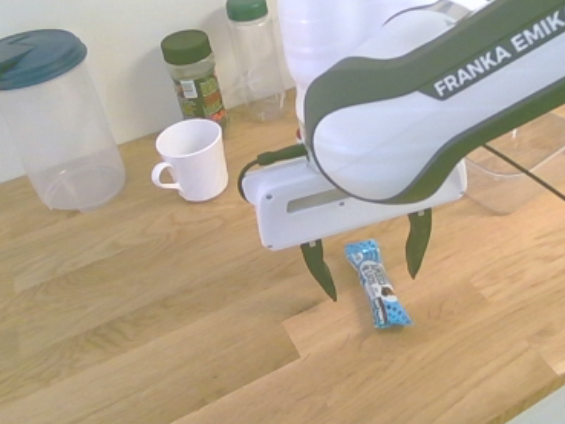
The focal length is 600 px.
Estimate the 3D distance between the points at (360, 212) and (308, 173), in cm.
6.7
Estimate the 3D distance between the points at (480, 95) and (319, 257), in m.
0.32
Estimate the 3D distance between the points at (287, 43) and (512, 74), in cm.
20.9
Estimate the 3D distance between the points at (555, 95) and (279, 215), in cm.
30.2
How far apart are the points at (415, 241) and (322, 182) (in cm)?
13.3
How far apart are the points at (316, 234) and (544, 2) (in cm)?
34.0
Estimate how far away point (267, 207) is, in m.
0.52
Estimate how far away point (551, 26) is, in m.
0.27
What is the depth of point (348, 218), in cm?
54.9
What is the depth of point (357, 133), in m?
0.34
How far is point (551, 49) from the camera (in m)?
0.28
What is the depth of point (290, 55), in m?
0.45
